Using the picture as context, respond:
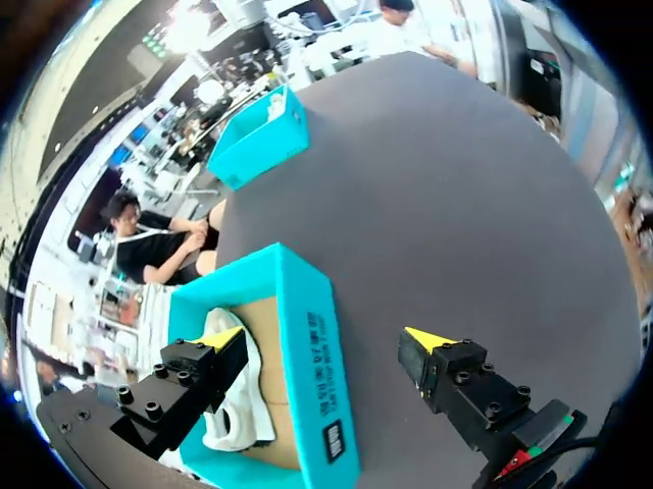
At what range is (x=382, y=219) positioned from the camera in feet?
1.231

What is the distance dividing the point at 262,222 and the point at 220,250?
6.40 inches

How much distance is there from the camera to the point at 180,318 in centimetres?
34.7

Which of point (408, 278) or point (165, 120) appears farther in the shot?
point (165, 120)

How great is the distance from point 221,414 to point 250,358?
132 mm

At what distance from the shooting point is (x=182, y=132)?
2308mm

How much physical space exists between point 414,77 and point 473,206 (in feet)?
1.984

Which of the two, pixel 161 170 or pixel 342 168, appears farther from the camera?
pixel 161 170

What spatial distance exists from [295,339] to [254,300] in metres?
0.227

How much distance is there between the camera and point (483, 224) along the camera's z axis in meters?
0.282

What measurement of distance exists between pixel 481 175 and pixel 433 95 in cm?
35.9

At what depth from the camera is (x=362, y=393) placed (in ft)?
0.867

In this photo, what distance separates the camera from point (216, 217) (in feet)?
3.639

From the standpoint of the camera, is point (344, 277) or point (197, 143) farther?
point (197, 143)

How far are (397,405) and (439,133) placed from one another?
54.0 cm

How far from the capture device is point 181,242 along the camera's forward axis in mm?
1116

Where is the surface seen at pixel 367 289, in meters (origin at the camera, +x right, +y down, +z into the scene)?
(0.068, 0.064, 0.333)

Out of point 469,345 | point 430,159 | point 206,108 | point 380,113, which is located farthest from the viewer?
point 206,108

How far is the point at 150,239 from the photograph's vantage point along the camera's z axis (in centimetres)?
99.0

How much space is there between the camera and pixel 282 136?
0.533 m

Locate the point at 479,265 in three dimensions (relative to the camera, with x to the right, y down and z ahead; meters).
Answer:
(0.232, 0.024, 0.264)

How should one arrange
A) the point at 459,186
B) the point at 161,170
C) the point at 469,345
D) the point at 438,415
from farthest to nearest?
the point at 161,170 → the point at 459,186 → the point at 438,415 → the point at 469,345

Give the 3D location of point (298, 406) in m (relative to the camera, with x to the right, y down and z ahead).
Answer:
(-0.026, 0.156, 0.171)
